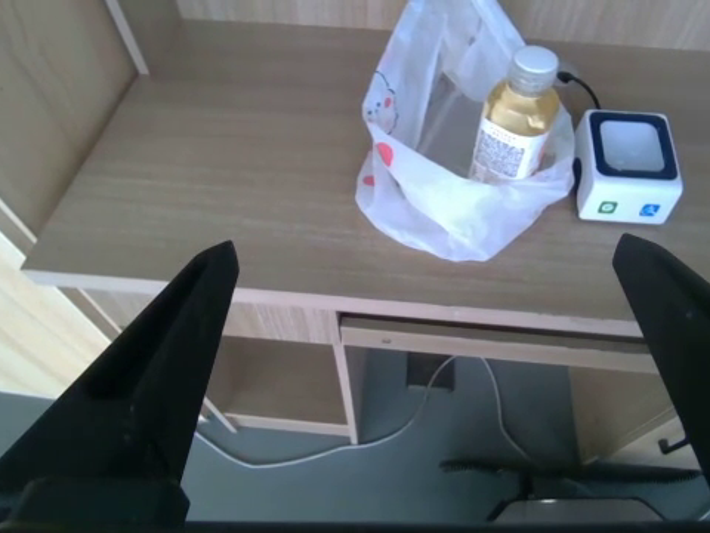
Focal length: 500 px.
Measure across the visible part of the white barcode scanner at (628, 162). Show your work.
Real size ≈ 11.9 cm
Edges: (626, 221), (631, 113)
Size in the image = √((631 - 626)² + (221 - 113)²) = 108 px
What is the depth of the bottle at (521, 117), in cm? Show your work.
Real size ≈ 5.9 cm
Edges: (484, 105), (549, 127)
Size in the image = √((549 - 484)² + (127 - 105)²) = 69 px
Depth = focal length × real size / size in the image = 500 × 5.9 / 69 = 42.8 cm
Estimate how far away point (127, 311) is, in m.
0.58
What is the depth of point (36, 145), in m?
0.52
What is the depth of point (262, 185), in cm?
55.2
